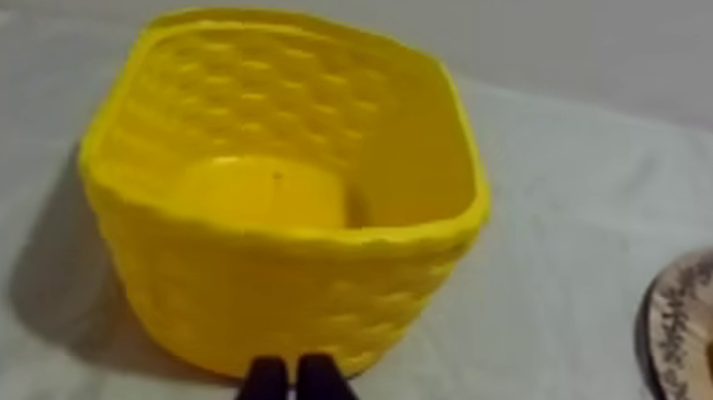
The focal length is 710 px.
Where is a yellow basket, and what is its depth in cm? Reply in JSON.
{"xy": [283, 175], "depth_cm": 50.5}
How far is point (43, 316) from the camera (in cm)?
37.6
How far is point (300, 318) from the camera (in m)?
0.31
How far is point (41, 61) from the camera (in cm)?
60.5
